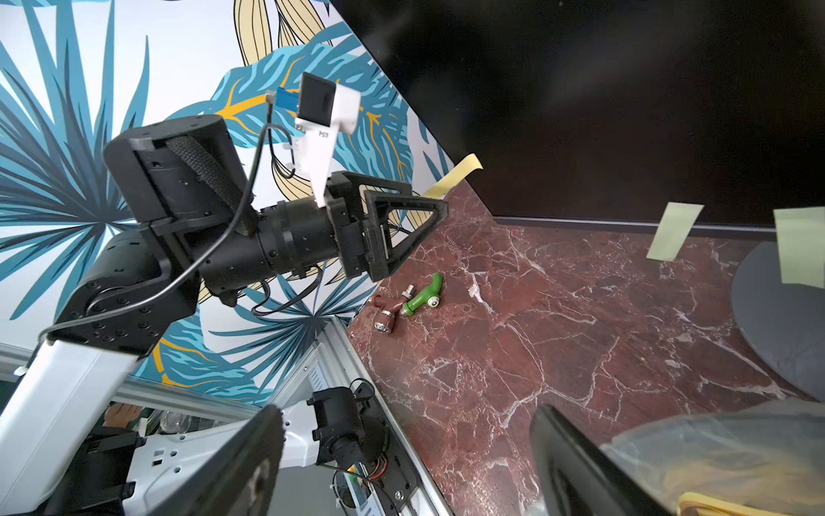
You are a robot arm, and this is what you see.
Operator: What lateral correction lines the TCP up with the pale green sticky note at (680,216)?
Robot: right by 21.0 cm
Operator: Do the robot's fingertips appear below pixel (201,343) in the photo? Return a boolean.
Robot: true
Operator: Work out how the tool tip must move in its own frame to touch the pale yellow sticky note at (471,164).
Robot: right by 6.0 cm, up by 3.6 cm, forward by 21.9 cm
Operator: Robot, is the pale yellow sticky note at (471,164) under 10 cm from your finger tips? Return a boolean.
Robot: false
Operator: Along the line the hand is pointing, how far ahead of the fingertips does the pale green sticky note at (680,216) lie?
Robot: 15.1 cm
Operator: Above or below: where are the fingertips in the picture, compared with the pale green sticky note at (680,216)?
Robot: below
